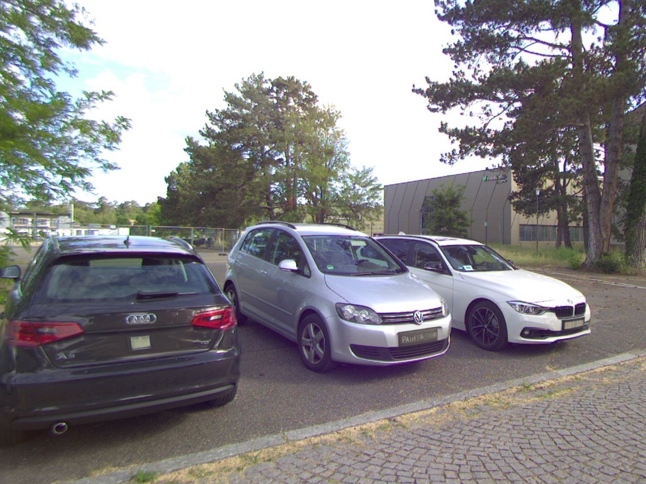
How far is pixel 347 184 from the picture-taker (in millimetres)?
45733

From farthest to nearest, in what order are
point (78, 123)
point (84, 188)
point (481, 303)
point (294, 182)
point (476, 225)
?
point (476, 225) → point (294, 182) → point (84, 188) → point (78, 123) → point (481, 303)

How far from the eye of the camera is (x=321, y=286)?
528 centimetres

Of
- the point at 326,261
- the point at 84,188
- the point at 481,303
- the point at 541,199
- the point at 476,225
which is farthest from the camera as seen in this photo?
the point at 476,225

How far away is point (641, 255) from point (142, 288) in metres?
20.7

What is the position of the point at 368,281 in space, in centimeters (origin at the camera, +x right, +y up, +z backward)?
(52, -43, -533)

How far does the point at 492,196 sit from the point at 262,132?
29453 mm

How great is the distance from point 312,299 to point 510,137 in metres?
13.3

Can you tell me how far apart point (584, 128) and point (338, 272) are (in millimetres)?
17154

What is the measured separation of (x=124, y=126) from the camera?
1123cm

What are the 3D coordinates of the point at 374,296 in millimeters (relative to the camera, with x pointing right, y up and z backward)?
(563, -567, -5054)

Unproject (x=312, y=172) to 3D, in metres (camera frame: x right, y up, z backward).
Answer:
(-0.89, 6.03, -42.36)

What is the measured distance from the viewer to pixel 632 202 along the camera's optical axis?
58.0ft

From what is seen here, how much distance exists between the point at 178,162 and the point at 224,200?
33.6 m

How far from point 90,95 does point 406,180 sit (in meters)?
67.8

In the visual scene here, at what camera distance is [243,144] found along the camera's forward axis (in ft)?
180

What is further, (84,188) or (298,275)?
(84,188)

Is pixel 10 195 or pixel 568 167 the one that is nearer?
pixel 10 195

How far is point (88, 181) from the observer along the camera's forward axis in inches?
591

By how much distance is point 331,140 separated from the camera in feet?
144

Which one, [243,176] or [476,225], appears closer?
[243,176]

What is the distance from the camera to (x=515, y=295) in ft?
19.6

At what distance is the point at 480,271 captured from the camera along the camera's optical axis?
6.52 m
